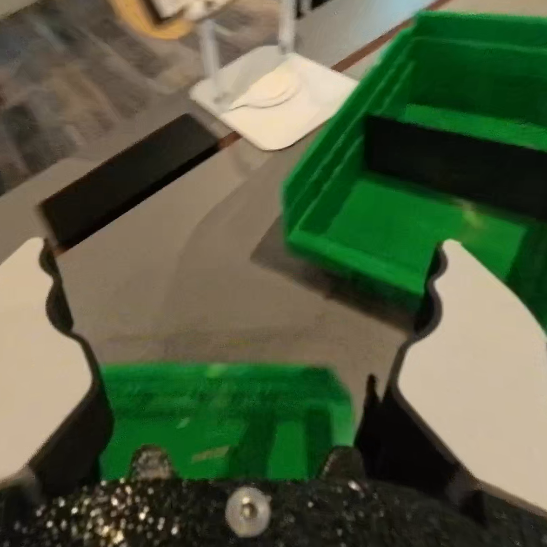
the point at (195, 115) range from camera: 54 cm
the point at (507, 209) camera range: 38 cm
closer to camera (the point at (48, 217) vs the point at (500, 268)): the point at (500, 268)
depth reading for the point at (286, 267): 38 cm
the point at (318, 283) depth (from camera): 37 cm
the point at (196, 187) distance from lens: 46 cm
